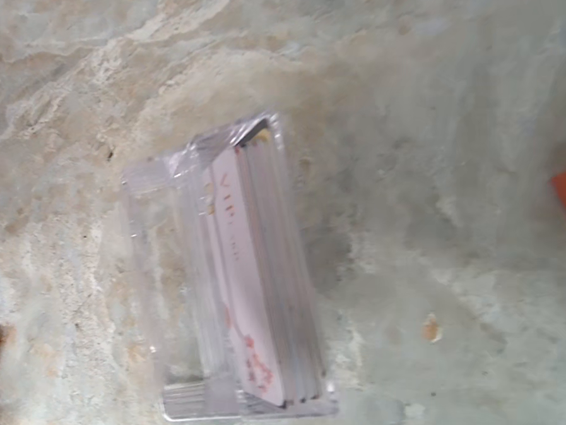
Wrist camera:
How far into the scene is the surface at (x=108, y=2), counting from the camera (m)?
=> 0.234 m from the camera.
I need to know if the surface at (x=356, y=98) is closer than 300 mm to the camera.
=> yep
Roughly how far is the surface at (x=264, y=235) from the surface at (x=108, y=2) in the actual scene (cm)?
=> approx 17.4 cm
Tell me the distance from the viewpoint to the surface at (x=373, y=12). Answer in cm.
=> Looks like 23.7 cm.
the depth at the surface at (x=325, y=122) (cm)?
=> About 23.0 cm.
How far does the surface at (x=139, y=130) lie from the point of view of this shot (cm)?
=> Roughly 22.6 cm from the viewpoint.
